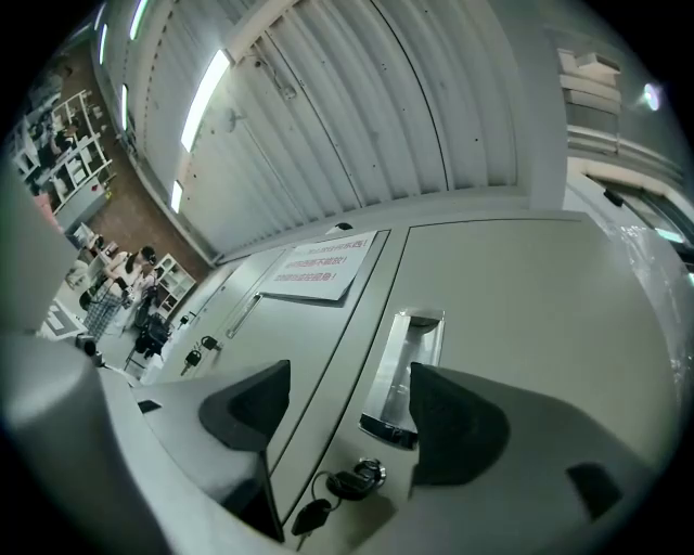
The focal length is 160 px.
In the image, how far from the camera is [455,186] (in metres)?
0.952

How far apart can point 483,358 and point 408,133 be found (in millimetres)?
1308

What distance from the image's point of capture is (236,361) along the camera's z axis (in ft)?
0.662

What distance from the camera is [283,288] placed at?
27.4 centimetres

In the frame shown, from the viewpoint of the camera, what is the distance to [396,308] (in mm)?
157

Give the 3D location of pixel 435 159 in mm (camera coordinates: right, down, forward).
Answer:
(601, -834, 882)

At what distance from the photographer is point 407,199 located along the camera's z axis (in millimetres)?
1149

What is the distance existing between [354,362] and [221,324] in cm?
33.1

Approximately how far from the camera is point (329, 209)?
156.0 cm

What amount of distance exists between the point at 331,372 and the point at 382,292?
0.098m

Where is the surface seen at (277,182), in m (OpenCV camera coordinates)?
(-0.749, -1.075, 1.528)

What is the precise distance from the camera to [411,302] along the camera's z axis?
15.3cm

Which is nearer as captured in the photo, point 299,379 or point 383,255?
point 299,379

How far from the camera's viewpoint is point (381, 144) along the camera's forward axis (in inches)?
37.43

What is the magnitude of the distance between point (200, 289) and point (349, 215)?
3.974 metres

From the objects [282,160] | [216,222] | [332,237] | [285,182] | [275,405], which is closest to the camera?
[275,405]

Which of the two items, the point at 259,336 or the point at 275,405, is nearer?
the point at 275,405
